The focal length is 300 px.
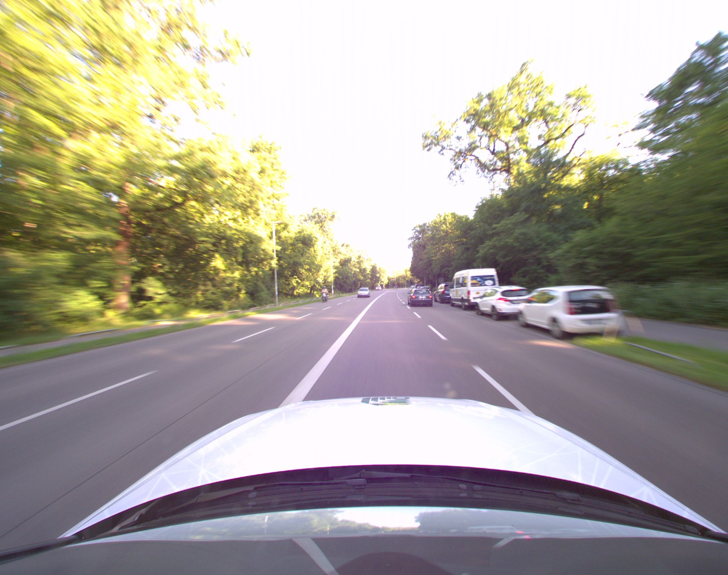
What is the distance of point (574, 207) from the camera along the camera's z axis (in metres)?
21.5

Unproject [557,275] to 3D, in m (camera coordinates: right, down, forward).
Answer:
(11.47, -0.69, 16.76)

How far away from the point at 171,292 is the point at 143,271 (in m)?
3.65

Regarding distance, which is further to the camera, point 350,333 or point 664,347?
point 350,333

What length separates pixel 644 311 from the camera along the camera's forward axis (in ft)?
33.2

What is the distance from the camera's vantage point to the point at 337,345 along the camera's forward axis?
25.6 feet

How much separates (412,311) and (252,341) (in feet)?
34.8

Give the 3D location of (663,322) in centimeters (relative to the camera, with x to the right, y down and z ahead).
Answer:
(968, 112, 896)

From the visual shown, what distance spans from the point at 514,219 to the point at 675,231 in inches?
353

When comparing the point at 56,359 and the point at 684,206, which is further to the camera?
the point at 684,206

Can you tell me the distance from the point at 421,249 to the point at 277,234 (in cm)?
4121

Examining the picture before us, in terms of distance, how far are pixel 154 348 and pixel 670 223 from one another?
17439 mm

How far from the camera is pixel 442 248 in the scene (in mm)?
43044

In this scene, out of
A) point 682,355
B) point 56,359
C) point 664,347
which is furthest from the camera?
point 56,359

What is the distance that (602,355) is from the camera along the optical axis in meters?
6.10

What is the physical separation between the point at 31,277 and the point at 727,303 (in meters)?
21.3

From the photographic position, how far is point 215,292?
22035 millimetres

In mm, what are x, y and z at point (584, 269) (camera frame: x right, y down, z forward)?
(11135, -889, 14184)

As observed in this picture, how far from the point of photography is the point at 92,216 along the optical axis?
49.3ft

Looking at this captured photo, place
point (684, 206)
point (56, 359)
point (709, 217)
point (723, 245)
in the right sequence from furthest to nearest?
point (684, 206) > point (709, 217) > point (723, 245) > point (56, 359)

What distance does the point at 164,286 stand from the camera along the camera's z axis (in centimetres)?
2149

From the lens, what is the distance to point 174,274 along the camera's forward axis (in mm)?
22452

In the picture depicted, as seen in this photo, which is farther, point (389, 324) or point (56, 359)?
point (389, 324)
